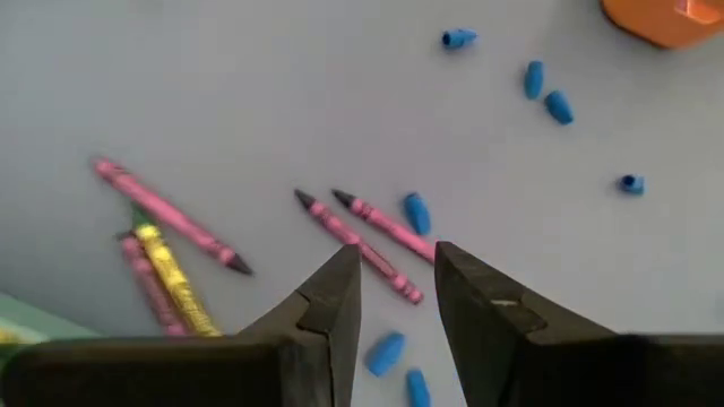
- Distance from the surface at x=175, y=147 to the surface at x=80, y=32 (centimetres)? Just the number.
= 7.9
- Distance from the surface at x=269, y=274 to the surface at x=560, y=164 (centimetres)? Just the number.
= 20.6
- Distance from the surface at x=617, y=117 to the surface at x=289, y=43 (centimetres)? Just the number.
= 24.5
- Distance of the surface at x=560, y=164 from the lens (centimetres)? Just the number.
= 25.6
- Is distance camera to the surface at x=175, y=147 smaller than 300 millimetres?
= yes
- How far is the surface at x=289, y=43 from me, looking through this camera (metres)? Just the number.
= 0.221
